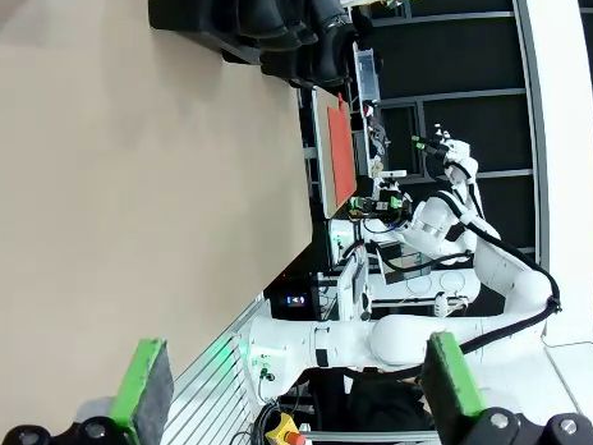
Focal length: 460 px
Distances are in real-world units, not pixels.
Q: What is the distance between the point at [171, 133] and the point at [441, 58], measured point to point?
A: approx. 445.0 cm
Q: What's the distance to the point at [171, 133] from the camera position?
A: approx. 53.0 cm
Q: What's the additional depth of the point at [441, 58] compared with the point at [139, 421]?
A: approx. 425.7 cm
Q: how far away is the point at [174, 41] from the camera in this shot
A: approx. 53.7 cm
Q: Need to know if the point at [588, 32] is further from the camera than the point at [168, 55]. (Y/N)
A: Y
